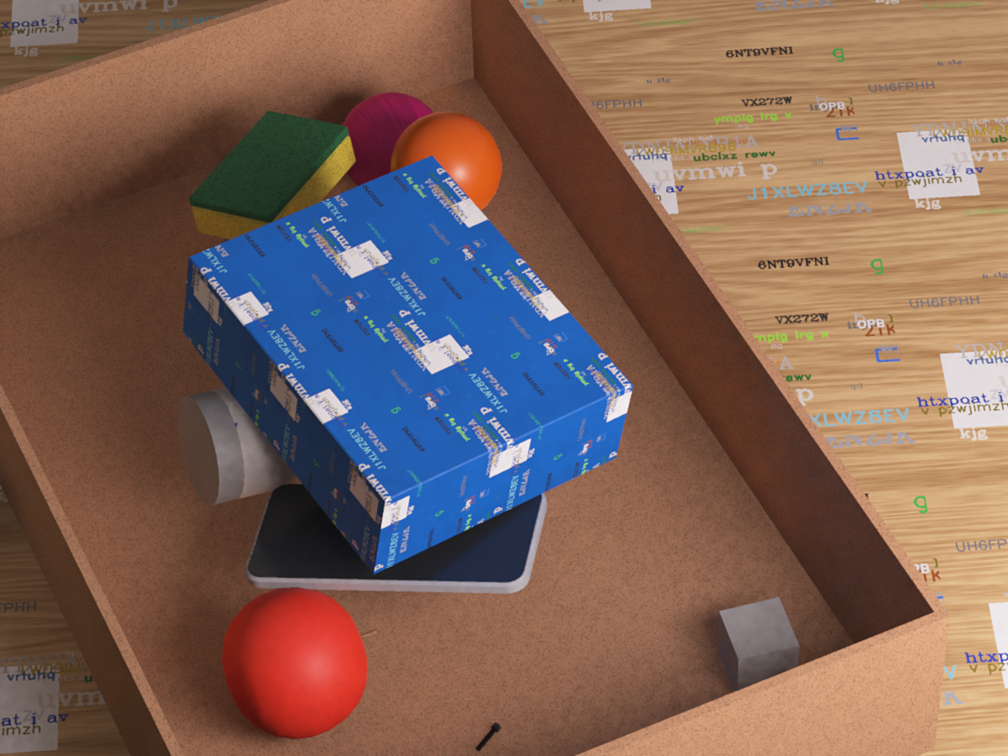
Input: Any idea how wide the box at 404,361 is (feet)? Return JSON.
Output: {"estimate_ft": 0.6}
